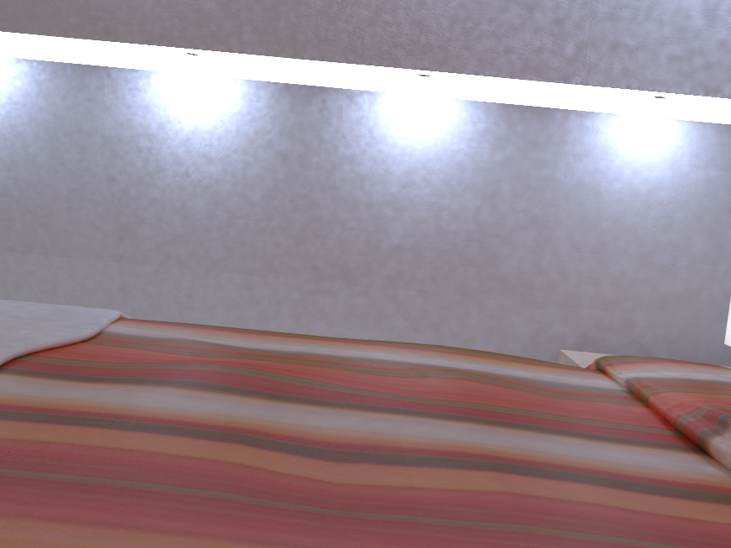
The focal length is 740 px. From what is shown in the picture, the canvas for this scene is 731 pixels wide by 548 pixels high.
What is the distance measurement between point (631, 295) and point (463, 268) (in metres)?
0.72

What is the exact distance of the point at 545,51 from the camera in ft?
9.45

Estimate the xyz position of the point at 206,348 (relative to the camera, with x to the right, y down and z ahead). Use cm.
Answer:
(-34, 16, 160)

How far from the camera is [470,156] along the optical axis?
124 inches

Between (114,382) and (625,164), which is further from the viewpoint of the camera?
(625,164)

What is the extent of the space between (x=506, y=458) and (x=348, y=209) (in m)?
2.17

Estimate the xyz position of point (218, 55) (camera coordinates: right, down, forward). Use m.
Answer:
(-0.59, -0.88, 2.99)

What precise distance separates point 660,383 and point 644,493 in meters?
0.65

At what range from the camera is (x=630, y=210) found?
3.15 meters

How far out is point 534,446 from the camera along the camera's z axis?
117 cm

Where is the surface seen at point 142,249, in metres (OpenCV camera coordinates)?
(-0.97, -0.11, 3.21)

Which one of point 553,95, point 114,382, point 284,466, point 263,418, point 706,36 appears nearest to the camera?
point 284,466

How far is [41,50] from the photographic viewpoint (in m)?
3.14

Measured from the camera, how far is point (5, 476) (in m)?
0.83

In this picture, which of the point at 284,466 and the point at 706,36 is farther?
the point at 706,36

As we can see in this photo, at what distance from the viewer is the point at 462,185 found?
3.15 meters

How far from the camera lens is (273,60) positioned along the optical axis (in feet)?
9.75

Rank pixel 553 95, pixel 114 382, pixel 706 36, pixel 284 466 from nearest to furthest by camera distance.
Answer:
pixel 284 466, pixel 114 382, pixel 706 36, pixel 553 95

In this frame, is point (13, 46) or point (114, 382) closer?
point (114, 382)

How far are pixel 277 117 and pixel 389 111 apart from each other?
0.48m

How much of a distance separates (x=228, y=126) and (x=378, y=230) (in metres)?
0.77

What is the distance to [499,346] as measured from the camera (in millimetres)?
3217

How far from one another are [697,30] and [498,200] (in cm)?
99
